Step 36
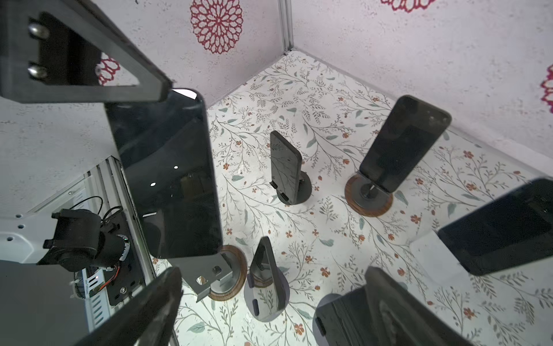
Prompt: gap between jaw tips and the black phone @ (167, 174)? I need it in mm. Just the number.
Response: 121

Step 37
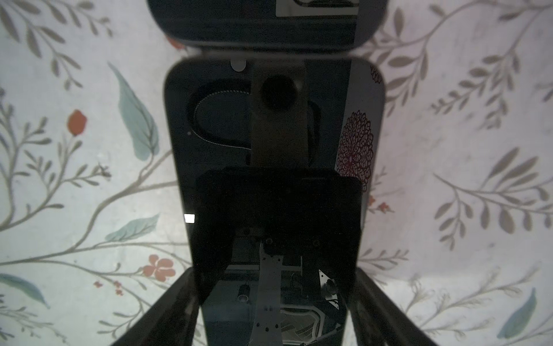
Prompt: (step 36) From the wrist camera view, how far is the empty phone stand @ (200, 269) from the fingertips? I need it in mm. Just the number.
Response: 275

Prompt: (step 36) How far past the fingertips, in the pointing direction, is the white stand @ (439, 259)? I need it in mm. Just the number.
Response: 165

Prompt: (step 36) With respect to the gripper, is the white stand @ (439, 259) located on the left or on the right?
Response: right

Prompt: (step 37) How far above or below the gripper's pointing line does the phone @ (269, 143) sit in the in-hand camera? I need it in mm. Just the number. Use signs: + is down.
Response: -62

